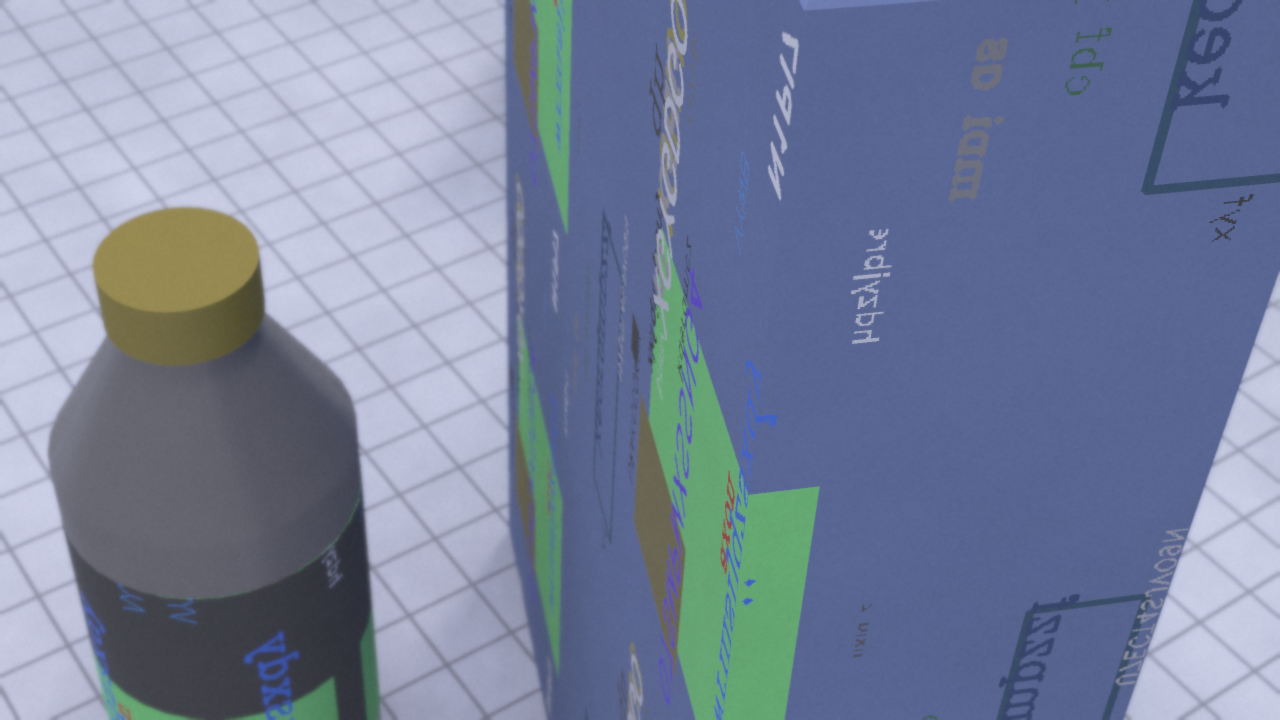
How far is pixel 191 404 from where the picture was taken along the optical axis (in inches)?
14.15

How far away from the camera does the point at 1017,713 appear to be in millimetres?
263

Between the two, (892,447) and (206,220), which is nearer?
(892,447)

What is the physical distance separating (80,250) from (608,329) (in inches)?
12.64

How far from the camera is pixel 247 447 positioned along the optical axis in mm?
365

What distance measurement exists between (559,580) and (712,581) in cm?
16.6

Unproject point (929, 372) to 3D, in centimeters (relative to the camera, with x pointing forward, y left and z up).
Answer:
(21.4, -3.2, -0.1)

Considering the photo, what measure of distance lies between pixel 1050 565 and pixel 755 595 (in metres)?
0.038

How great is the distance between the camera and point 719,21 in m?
0.212

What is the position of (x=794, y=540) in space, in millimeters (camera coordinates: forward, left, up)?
(229, -18, -21)

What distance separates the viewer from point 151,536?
0.365 m

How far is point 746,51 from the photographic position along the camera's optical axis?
20.1 cm

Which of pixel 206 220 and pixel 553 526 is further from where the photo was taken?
pixel 553 526

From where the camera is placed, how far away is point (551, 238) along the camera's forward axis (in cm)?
36.6

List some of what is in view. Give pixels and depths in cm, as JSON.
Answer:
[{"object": "bottle", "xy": [213, 491], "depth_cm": 36.4}]

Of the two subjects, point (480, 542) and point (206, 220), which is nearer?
point (206, 220)

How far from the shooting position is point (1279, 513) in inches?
20.71

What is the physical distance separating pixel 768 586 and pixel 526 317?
19.4 centimetres
